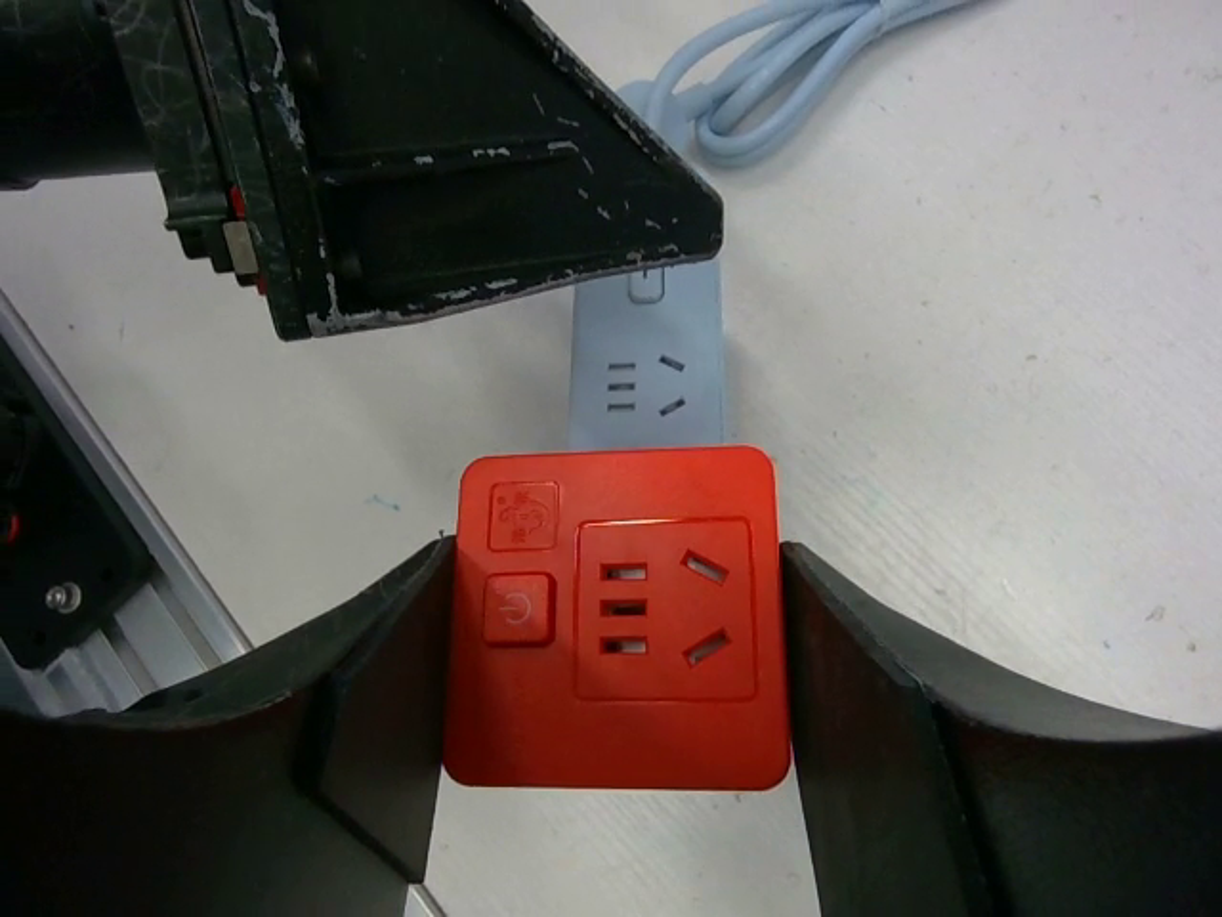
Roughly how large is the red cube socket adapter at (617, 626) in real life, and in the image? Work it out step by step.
Physical span ≈ 5.6 cm
Endpoints: (617, 453), (617, 788)
Span in the image = 788 - 453 = 335 px
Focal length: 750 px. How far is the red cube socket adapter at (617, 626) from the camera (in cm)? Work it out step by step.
Depth = focal length × physical span / span in the image = 750 × 5.6 / 335 = 12.5 cm
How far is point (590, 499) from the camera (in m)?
0.134
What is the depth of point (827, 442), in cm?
29.1
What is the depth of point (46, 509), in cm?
33.1
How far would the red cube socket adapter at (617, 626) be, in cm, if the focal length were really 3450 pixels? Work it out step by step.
Depth = focal length × physical span / span in the image = 3450 × 5.6 / 335 = 57.7 cm
